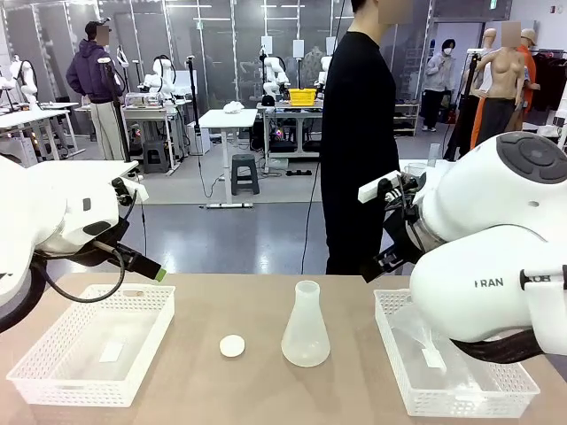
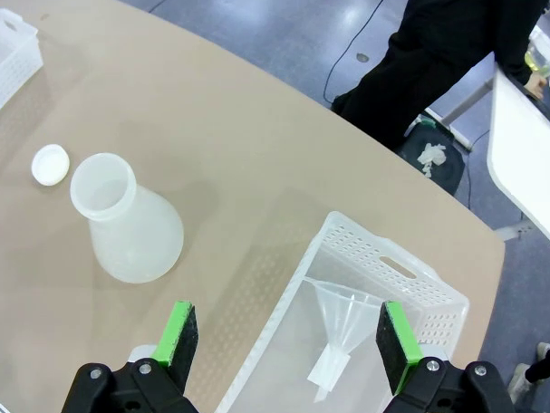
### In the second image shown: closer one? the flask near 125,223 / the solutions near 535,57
flask

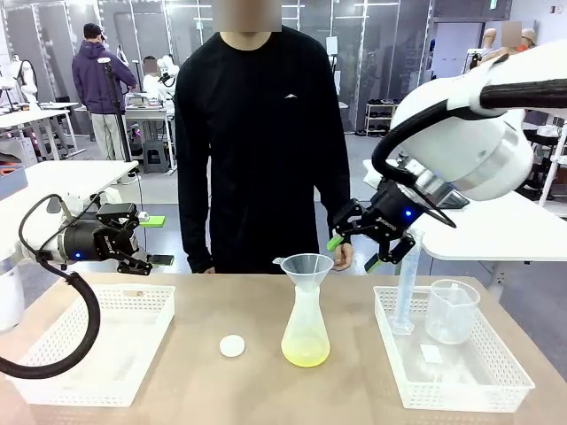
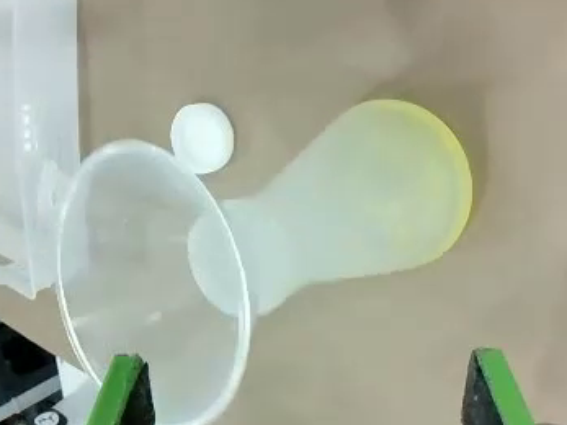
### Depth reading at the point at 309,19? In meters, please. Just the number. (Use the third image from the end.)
1.729

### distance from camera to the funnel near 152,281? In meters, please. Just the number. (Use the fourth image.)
0.235

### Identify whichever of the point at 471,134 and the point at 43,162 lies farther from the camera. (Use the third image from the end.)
point at 471,134

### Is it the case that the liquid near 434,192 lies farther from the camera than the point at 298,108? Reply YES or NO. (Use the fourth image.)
NO

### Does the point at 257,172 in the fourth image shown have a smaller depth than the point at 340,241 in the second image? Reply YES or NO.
NO

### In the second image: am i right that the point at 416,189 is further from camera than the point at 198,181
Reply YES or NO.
YES

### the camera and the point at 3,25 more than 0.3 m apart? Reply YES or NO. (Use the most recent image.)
YES

